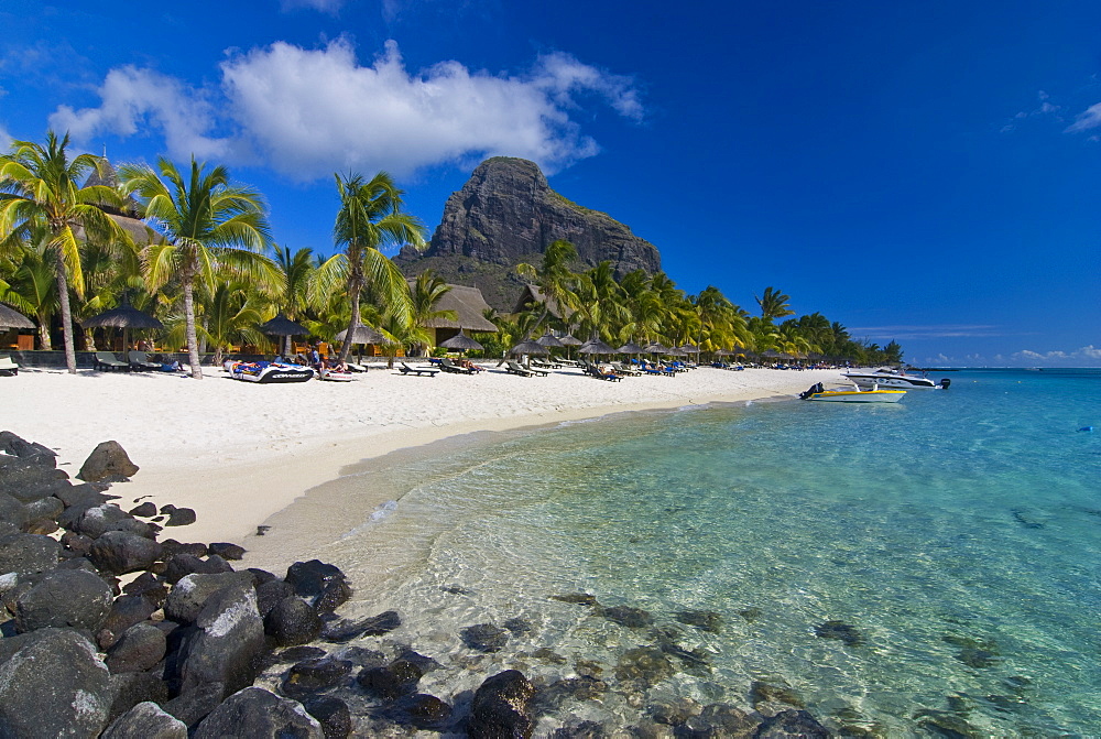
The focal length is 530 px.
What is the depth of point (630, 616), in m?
4.082
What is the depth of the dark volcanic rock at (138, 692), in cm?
278.7
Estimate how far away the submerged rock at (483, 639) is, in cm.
366.6
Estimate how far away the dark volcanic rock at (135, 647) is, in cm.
305.6
